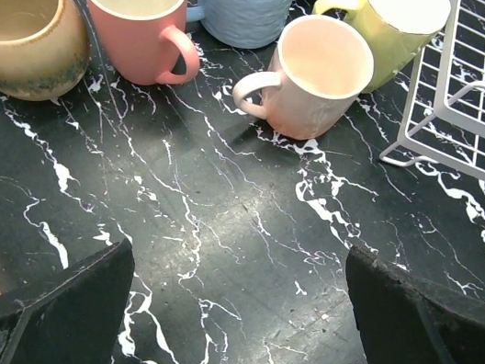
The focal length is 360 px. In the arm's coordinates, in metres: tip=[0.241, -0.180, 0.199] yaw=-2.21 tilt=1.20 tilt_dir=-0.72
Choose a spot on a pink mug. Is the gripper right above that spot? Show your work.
Pink mug: at (140, 19)
Where the gripper would land: (200, 291)
Gap right in the picture: about -0.062 m
Gap up in the picture: about 0.193 m
Picture right, in the arm's axes = (cos(yaw), sin(yaw)) = (cos(-2.21), sin(-2.21)) = (-0.597, -0.803)
Picture up, in the arm's axes = (-sin(yaw), cos(yaw)) = (0.803, -0.597)
Move = gap right * picture right + gap up * picture up = -0.062 * (-0.597, -0.803) + 0.193 * (0.803, -0.597) = (0.192, -0.065) m
New position = tip + move = (0.241, -0.180) + (0.192, -0.065) = (0.433, -0.245) m
Distance to move = sqrt(0.192^2 + (-0.065)^2) = 0.203 m
Lined up (within 0.02 m)? 0.203 >= 0.02, so no
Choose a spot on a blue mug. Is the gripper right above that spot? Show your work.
Blue mug: at (242, 15)
Where the gripper would land: (200, 291)
Gap right in the picture: about 0.027 m
Gap up in the picture: about 0.268 m
Picture right, in the arm's axes = (cos(yaw), sin(yaw)) = (cos(-2.21), sin(-2.21)) = (-0.597, -0.803)
Picture up, in the arm's axes = (-sin(yaw), cos(yaw)) = (0.803, -0.597)
Move = gap right * picture right + gap up * picture up = 0.027 * (-0.597, -0.803) + 0.268 * (0.803, -0.597) = (0.199, -0.182) m
New position = tip + move = (0.241, -0.180) + (0.199, -0.182) = (0.440, -0.362) m
Distance to move = sqrt(0.199^2 + (-0.182)^2) = 0.270 m
Lined up (within 0.02 m)? 0.270 >= 0.02, so no
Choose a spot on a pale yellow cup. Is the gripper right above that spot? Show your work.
Pale yellow cup: at (397, 17)
Where the gripper would land: (200, 291)
Gap right in the picture: about 0.151 m
Gap up in the picture: about 0.223 m
Picture right, in the arm's axes = (cos(yaw), sin(yaw)) = (cos(-2.21), sin(-2.21)) = (-0.597, -0.803)
Picture up, in the arm's axes = (-sin(yaw), cos(yaw)) = (0.803, -0.597)
Move = gap right * picture right + gap up * picture up = 0.151 * (-0.597, -0.803) + 0.223 * (0.803, -0.597) = (0.089, -0.254) m
New position = tip + move = (0.241, -0.180) + (0.089, -0.254) = (0.330, -0.434) m
Distance to move = sqrt(0.089^2 + (-0.254)^2) = 0.269 m
Lined up (within 0.02 m)? 0.269 >= 0.02, so no
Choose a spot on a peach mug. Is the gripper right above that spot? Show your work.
Peach mug: at (321, 66)
Where the gripper would land: (200, 291)
Gap right in the picture: about 0.105 m
Gap up in the picture: about 0.211 m
Picture right, in the arm's axes = (cos(yaw), sin(yaw)) = (cos(-2.21), sin(-2.21)) = (-0.597, -0.803)
Picture up, in the arm's axes = (-sin(yaw), cos(yaw)) = (0.803, -0.597)
Move = gap right * picture right + gap up * picture up = 0.105 * (-0.597, -0.803) + 0.211 * (0.803, -0.597) = (0.107, -0.210) m
New position = tip + move = (0.241, -0.180) + (0.107, -0.210) = (0.348, -0.390) m
Distance to move = sqrt(0.107^2 + (-0.210)^2) = 0.236 m
Lined up (within 0.02 m)? 0.236 >= 0.02, so no
